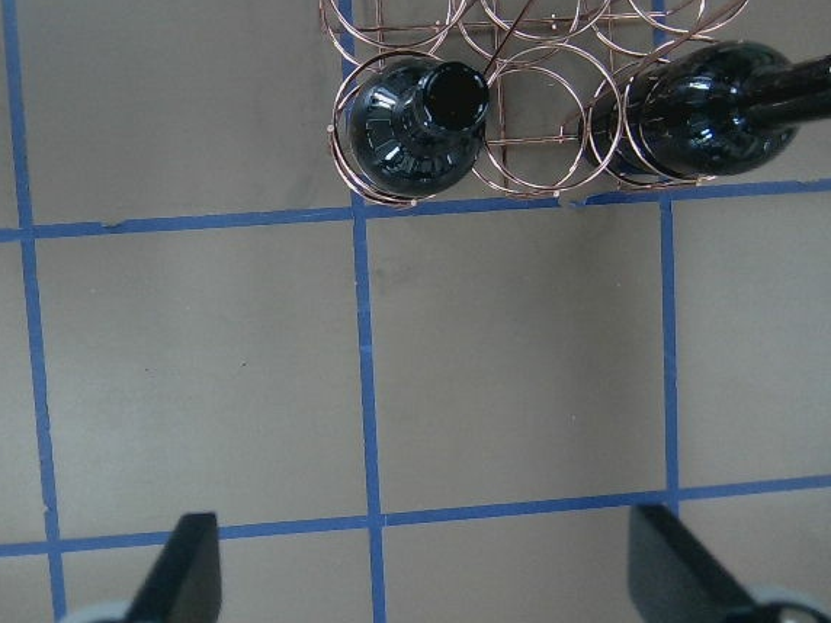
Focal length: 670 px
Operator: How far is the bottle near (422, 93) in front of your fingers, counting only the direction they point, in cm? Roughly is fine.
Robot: 10
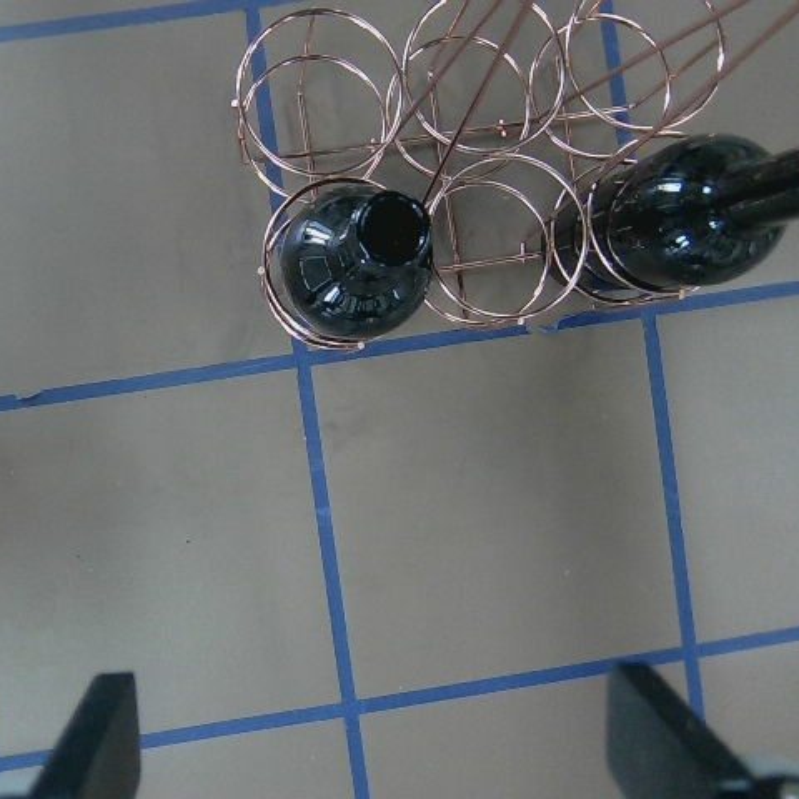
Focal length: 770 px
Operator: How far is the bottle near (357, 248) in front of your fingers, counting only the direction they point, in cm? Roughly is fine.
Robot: 11
